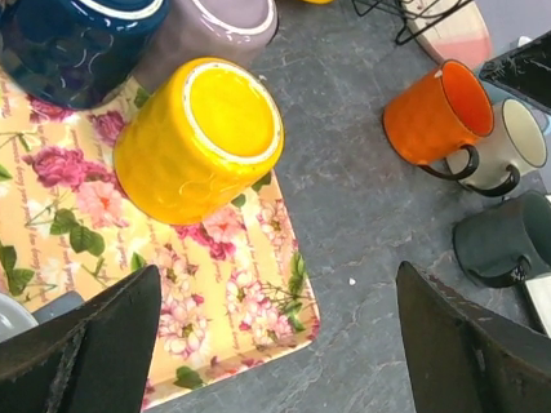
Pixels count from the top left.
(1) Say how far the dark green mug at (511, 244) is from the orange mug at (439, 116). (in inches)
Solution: 6
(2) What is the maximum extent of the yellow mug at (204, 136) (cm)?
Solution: 11
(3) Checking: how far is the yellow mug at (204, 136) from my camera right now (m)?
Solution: 0.29
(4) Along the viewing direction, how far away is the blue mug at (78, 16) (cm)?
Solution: 27
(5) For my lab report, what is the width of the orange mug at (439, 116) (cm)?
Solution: 11
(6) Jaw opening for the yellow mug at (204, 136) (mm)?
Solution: 78
